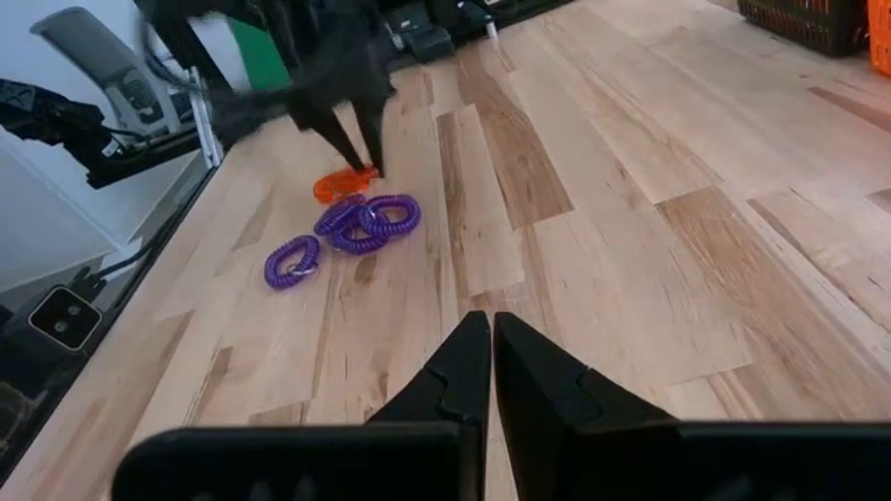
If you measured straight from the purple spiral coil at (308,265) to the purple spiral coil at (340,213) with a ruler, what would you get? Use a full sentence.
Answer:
The Euclidean distance from the purple spiral coil at (308,265) to the purple spiral coil at (340,213) measures 49 mm.
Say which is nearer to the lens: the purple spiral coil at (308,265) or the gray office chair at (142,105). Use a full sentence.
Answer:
Of the purple spiral coil at (308,265) and the gray office chair at (142,105), the shallower in depth is the purple spiral coil.
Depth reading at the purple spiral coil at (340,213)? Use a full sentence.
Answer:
The distance between the camera and the purple spiral coil at (340,213) comes out to 365 mm.
